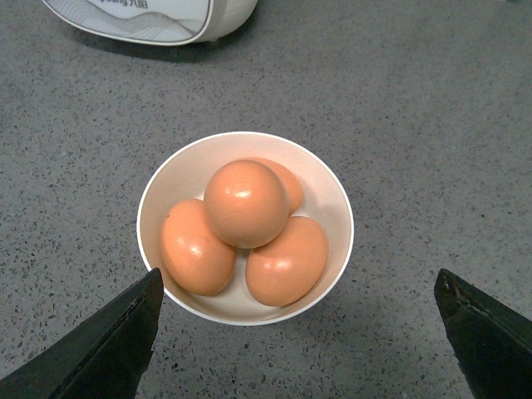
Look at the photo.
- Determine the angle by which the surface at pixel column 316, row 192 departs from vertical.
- 32°.
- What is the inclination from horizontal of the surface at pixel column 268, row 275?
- 29°.
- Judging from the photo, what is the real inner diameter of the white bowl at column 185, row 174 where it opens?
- 11 centimetres.
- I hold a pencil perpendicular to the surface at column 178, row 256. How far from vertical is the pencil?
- 27°.
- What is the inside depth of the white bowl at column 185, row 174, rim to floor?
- 4 centimetres.
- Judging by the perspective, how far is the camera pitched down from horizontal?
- 58°.
